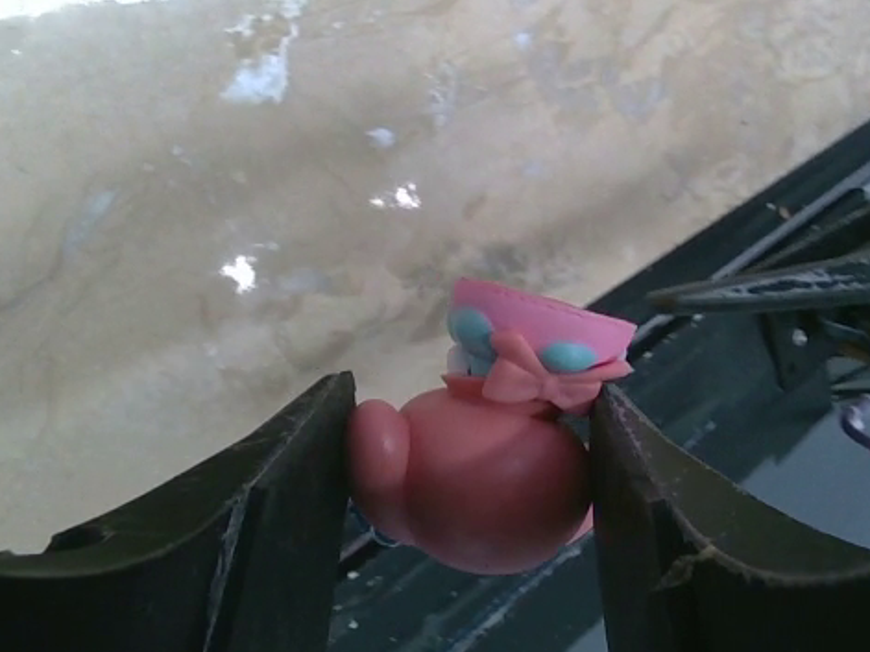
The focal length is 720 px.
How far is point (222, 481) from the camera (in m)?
0.090
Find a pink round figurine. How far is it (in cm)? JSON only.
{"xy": [471, 473], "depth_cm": 12.2}
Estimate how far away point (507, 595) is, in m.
0.321
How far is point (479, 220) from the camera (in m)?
0.296
